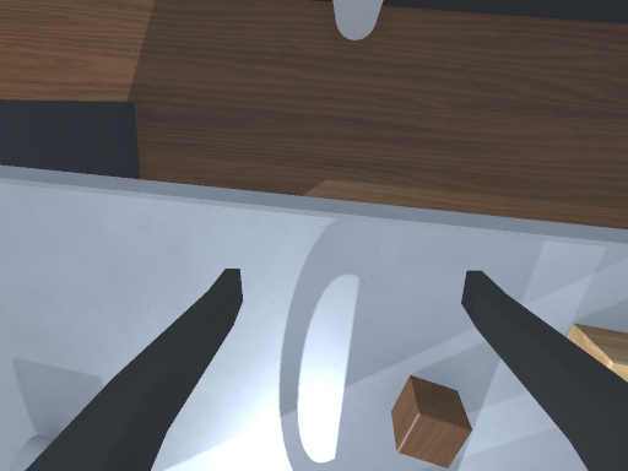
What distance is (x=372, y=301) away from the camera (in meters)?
0.184

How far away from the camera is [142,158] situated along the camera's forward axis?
3.179 feet

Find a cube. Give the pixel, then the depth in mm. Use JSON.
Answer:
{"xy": [429, 422], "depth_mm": 172}

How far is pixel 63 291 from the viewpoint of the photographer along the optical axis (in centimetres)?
19.8

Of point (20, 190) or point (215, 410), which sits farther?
point (215, 410)

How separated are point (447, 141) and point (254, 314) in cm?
82.4

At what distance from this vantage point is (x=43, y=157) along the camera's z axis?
0.661 metres

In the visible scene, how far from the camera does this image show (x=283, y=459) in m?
0.224

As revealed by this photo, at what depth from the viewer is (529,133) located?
34.15 inches

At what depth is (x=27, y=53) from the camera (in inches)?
35.68

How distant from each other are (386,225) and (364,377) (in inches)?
3.39

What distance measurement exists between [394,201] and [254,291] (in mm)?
805

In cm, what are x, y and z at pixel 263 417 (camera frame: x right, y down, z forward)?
(-2.9, 10.5, 21.5)

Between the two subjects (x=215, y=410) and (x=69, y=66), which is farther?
(x=69, y=66)

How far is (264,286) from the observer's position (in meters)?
0.186

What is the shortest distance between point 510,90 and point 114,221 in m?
0.914

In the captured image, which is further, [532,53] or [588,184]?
[588,184]

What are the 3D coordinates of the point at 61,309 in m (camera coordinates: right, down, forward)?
(-0.137, 0.040, 0.202)
